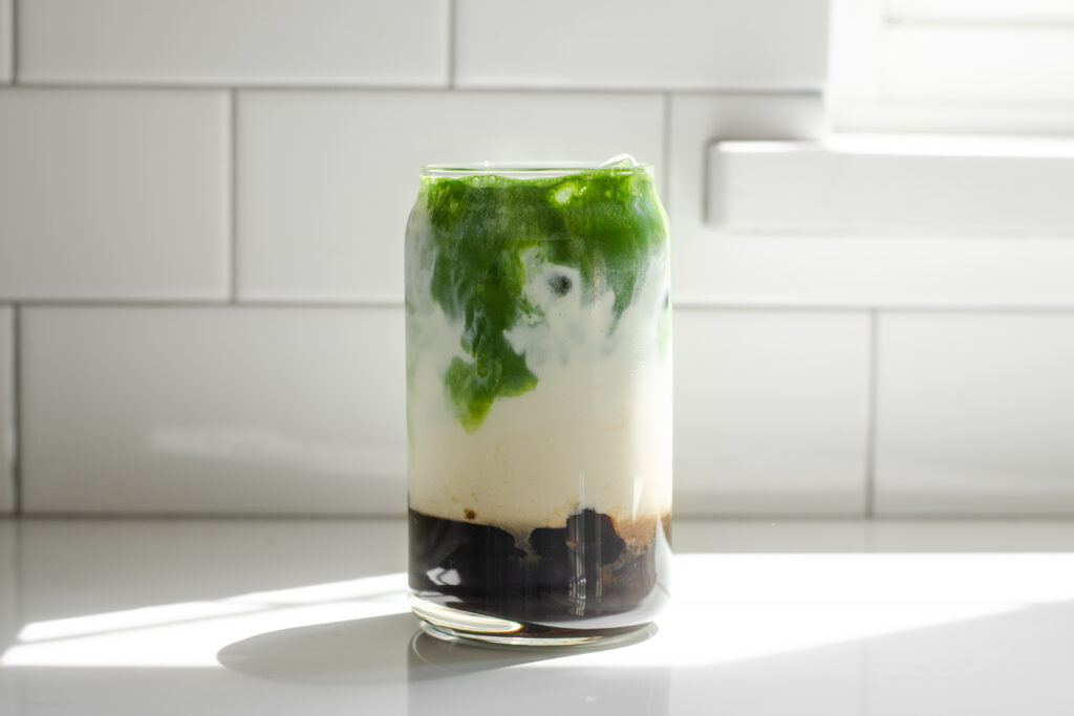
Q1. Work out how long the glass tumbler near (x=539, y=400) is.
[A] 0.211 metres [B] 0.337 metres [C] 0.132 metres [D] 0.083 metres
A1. [C]

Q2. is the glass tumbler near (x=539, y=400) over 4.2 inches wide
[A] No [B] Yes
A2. [A]

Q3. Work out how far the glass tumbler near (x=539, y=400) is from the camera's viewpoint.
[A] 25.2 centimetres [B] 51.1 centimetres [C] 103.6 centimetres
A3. [B]

